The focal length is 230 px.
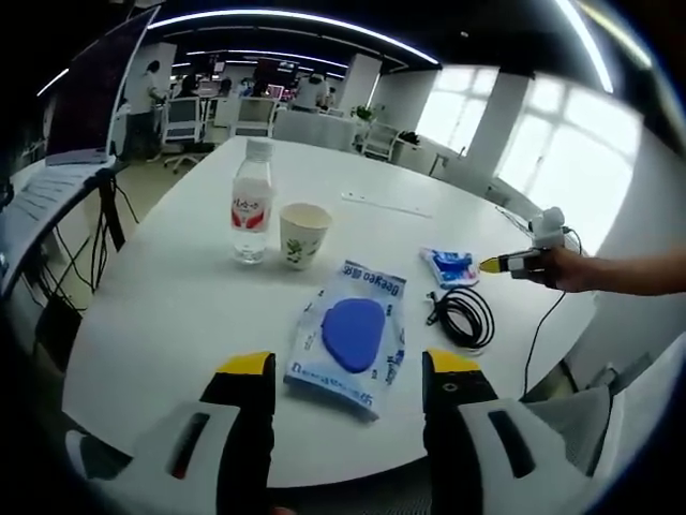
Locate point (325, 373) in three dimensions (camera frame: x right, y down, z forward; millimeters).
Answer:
(-24, 116, 202)

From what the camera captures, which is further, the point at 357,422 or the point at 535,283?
the point at 535,283

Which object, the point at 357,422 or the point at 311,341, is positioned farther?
the point at 311,341

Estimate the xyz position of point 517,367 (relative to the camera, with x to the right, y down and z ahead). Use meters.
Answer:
(0.300, 0.199, 0.286)

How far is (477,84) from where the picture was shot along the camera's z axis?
8.087 feet

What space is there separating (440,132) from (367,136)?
5.069ft

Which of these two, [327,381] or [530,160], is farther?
[530,160]

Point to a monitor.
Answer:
(86, 97)

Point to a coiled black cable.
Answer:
(463,313)

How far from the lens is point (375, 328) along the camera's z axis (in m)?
0.275

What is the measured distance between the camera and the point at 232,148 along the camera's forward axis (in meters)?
0.713

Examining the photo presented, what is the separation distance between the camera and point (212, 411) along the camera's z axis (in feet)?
0.153

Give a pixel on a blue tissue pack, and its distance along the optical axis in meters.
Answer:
(450, 265), 0.437 meters

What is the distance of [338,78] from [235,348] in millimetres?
6203

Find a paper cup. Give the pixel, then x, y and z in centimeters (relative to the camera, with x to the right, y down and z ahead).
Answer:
(303, 234), at (-5.9, -2.8, 28.8)

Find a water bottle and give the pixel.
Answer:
[249,216]

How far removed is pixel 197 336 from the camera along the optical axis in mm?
200

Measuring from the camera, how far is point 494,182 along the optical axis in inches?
96.31

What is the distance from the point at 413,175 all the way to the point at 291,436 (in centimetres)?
121.3

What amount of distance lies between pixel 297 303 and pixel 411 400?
0.188m

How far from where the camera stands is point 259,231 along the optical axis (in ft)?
0.919

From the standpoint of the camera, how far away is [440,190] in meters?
1.066
